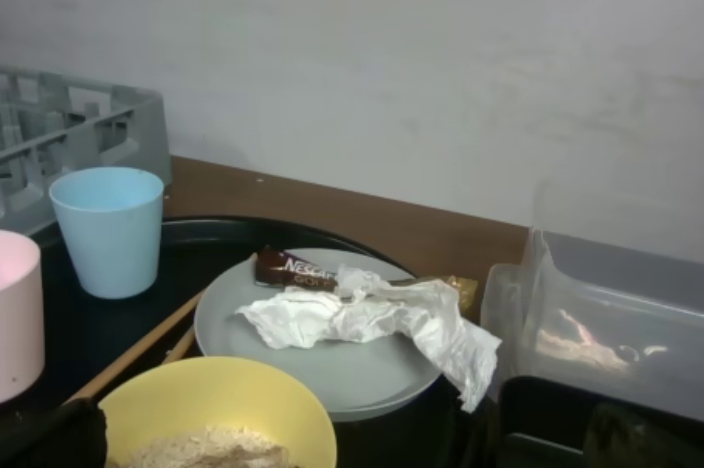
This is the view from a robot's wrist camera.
<question>Which one's further back, the round black tray at x=407, y=451 or the plate at x=366, y=377?</question>
<answer>The plate</answer>
<question>Work out how long the light-blue cup at x=104, y=197 is.</question>
<answer>Approx. 10.3 centimetres</answer>
<question>How far back from the lens is the bowl at x=197, y=392?</question>
<answer>Approx. 27.6 centimetres</answer>
